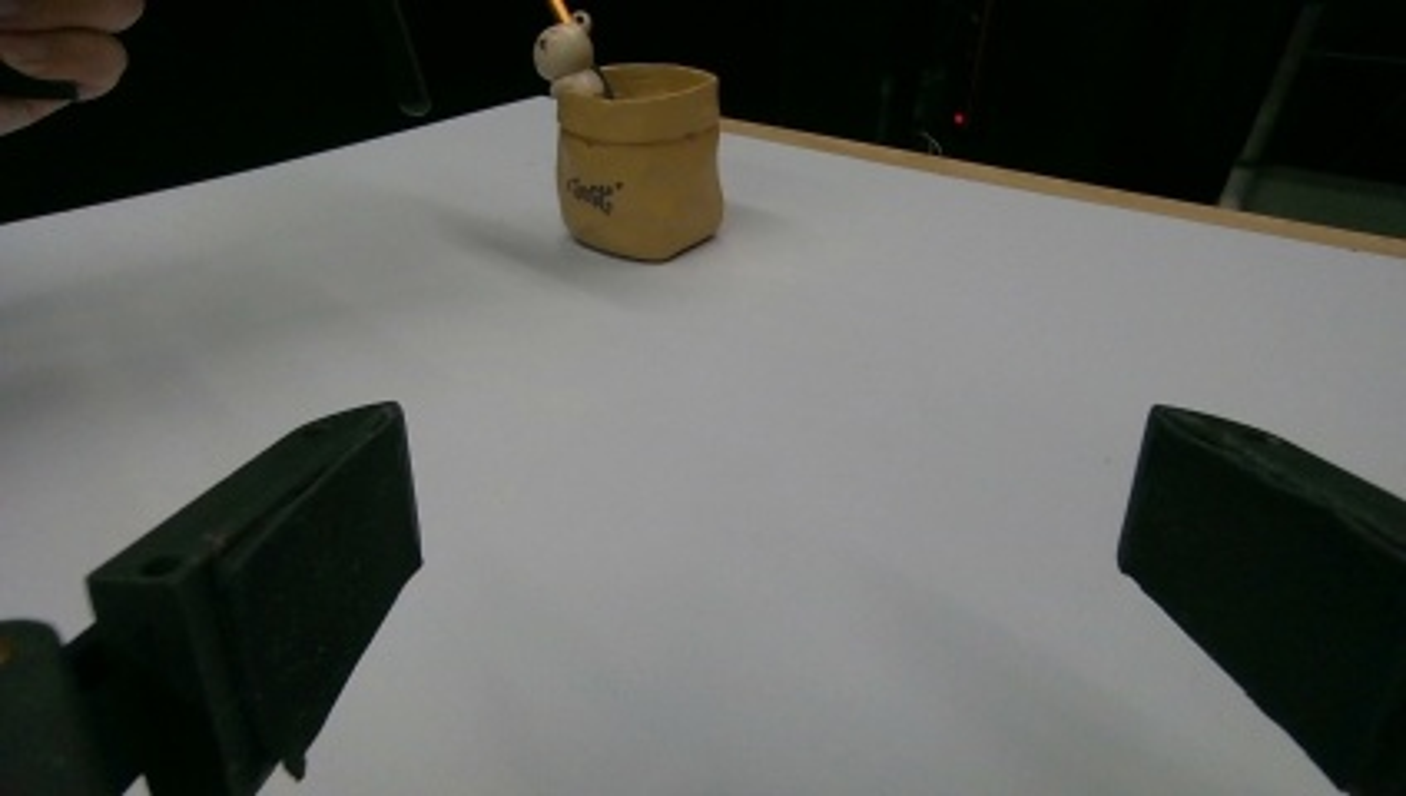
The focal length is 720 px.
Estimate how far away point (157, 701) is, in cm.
5.7
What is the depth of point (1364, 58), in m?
1.20
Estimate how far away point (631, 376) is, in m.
0.27
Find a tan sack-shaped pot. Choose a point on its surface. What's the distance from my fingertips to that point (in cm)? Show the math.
Where the fingertips would meet: at (758, 439), depth ≈ 11.2 cm
Tan sack-shaped pot: at (638, 140), depth ≈ 31.8 cm
Ahead = object depth - fingertip depth = 31.8 - 11.2 = 20.6 cm
Right of the fingertips ≈ -3.7 cm
Down from the fingertips ≈ -12.0 cm
Straight-line distance = √(ahead² + right² + down²) = √(20.6² + (-3.7)² + (-12.0)²) = 24.1 cm
